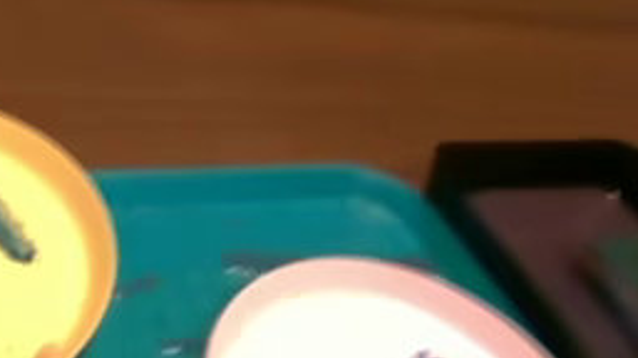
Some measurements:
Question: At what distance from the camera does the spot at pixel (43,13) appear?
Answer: 0.582m.

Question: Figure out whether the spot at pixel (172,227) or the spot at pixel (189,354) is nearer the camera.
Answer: Closer: the spot at pixel (189,354)

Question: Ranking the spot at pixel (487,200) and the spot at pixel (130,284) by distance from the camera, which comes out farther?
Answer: Probably the spot at pixel (487,200).

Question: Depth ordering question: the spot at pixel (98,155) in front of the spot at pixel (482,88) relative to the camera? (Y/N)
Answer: Y

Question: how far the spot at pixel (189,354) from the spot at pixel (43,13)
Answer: Somewhere around 0.324m.

